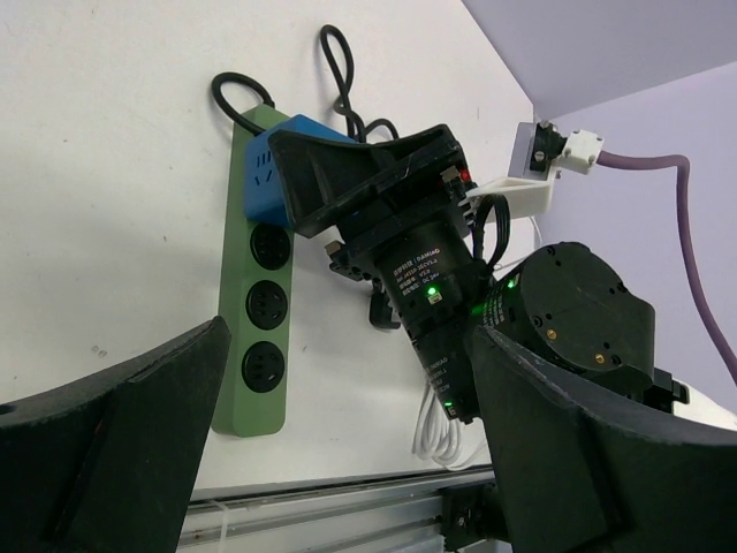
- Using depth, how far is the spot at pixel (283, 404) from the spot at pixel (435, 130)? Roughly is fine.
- Roughly 9 in in a straight line.
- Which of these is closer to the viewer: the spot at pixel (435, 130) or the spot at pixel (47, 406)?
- The spot at pixel (47, 406) is closer to the camera.
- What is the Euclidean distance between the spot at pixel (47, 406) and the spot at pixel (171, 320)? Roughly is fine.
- It comes to 9 in.
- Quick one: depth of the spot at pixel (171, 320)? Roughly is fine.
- About 12 in from the camera.
